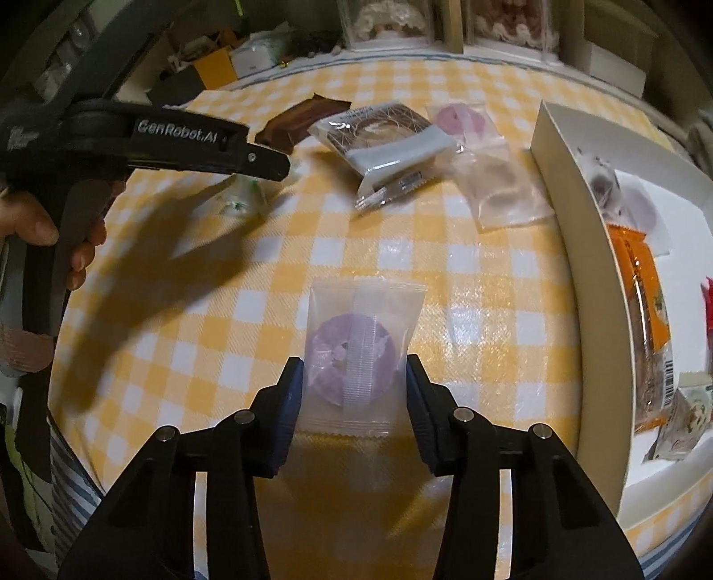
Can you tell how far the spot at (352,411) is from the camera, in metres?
Roughly 0.11 metres
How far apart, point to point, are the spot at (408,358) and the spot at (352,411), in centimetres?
Roughly 3 centimetres
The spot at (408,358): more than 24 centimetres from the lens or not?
No
